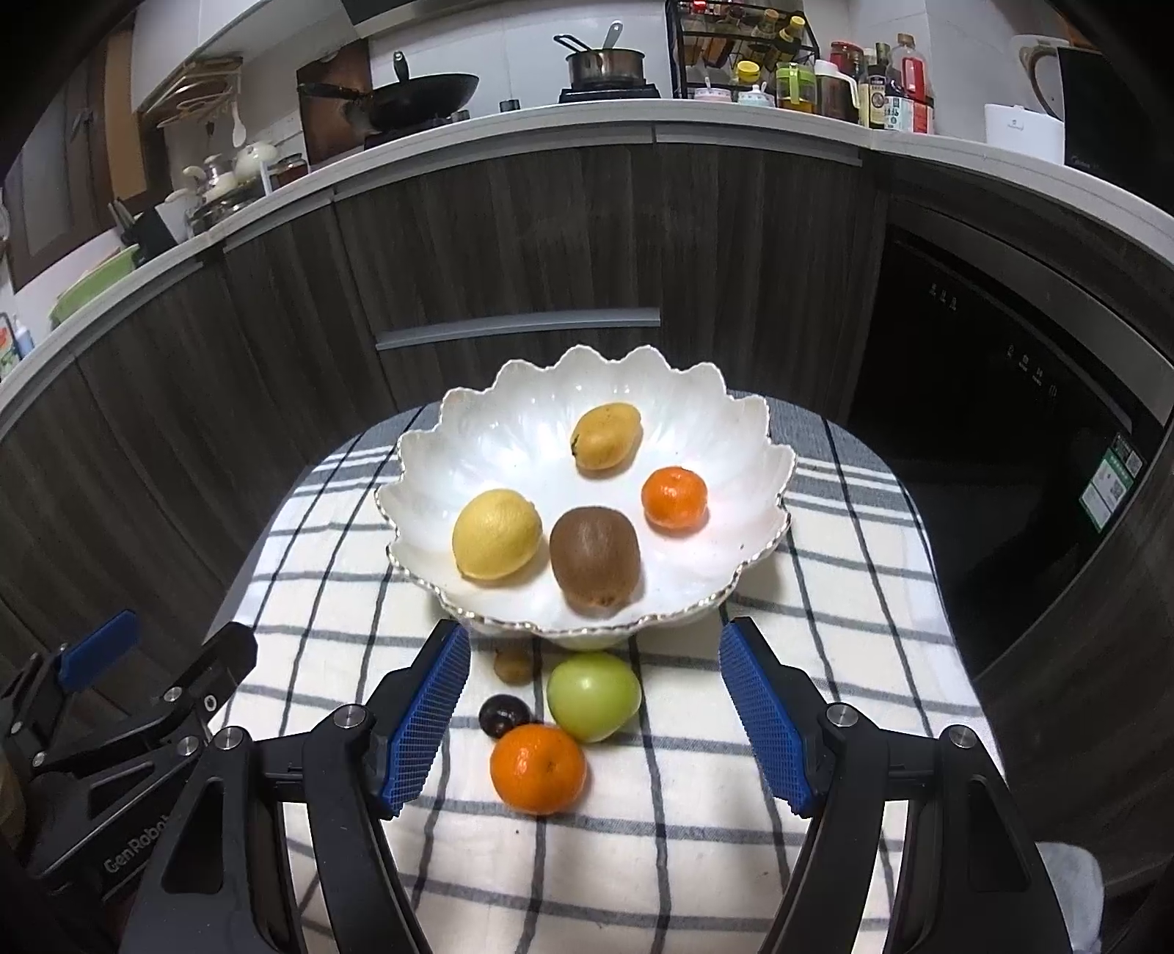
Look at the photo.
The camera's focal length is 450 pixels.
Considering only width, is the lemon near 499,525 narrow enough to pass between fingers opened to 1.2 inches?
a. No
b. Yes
a

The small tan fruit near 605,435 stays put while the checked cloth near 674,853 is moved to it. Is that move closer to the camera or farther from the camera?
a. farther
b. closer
a

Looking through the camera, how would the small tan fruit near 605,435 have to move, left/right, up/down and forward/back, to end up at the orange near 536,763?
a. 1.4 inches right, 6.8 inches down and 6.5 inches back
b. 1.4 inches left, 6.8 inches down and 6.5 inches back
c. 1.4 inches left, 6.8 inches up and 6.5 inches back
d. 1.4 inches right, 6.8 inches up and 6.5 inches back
b

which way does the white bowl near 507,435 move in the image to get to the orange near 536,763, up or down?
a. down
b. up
a

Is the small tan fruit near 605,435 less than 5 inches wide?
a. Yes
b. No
a

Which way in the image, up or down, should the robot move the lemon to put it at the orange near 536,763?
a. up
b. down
b

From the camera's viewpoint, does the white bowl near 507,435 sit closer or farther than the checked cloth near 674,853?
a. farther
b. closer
a

